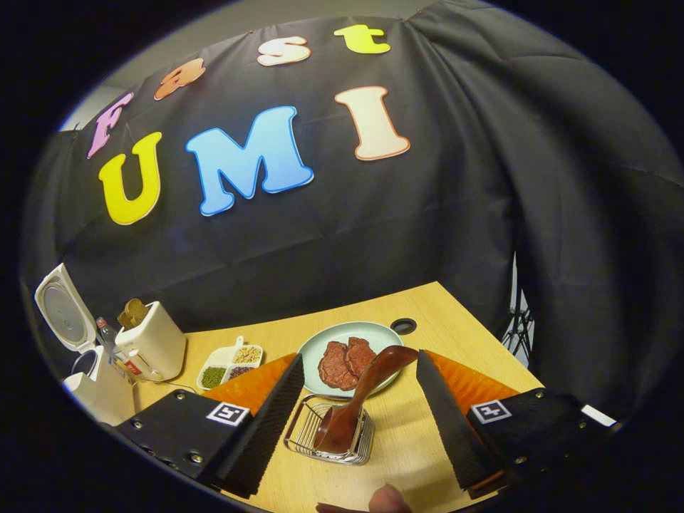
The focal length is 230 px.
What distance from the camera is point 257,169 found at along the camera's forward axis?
0.586 metres

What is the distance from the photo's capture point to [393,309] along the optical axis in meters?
0.526

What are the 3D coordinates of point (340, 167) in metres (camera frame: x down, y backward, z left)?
(-0.281, -0.602, 0.006)

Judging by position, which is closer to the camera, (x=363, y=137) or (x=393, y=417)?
(x=393, y=417)

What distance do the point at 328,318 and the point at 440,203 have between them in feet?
1.581

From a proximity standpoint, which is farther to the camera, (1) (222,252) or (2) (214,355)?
(1) (222,252)

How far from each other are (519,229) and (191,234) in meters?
0.983

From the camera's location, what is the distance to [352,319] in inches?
20.75

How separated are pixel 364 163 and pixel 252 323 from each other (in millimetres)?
661

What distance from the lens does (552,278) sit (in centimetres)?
40.6

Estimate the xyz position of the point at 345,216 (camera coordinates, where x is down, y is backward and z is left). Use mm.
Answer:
(-128, -636, -8)

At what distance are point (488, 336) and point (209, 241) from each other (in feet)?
2.485

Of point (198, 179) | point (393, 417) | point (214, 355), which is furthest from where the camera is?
point (198, 179)

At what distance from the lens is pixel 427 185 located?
23.88 inches

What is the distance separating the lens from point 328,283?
0.685 m

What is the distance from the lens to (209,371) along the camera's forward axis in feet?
1.282

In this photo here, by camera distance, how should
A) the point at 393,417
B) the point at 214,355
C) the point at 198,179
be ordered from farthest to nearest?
the point at 198,179 → the point at 214,355 → the point at 393,417

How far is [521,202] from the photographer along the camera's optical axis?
0.464 meters

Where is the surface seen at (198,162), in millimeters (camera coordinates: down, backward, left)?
(-321, -538, 439)

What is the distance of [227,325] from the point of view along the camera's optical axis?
0.688 meters

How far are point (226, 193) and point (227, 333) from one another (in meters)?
0.455

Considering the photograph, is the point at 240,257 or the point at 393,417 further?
the point at 240,257

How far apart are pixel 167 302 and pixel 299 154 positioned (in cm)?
71.4
